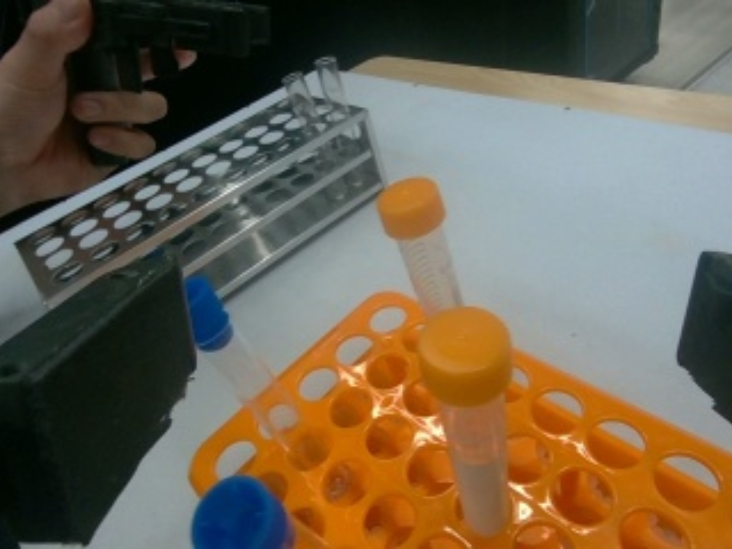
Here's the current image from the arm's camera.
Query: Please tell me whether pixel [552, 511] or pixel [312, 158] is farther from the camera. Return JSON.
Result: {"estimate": "pixel [312, 158]"}
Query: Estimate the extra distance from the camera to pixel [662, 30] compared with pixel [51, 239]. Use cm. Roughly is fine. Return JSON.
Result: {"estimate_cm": 184}
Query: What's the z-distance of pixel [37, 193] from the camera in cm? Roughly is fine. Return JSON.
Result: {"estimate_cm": 34}
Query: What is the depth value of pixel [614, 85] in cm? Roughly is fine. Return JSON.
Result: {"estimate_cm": 49}
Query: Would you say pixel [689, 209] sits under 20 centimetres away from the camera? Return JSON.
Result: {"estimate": false}
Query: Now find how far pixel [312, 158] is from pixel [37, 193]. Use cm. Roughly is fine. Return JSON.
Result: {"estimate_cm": 18}
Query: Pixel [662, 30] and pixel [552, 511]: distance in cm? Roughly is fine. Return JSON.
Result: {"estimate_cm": 269}
